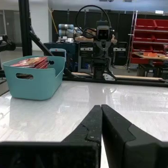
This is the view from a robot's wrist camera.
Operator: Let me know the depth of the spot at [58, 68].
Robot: 71.7 cm.
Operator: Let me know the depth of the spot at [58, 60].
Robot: 71.6 cm.
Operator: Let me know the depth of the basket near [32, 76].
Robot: 49.2 cm.
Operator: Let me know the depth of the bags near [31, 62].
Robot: 55.8 cm.
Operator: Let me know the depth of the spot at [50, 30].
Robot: 446.1 cm.
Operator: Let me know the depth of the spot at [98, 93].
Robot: 62.2 cm.
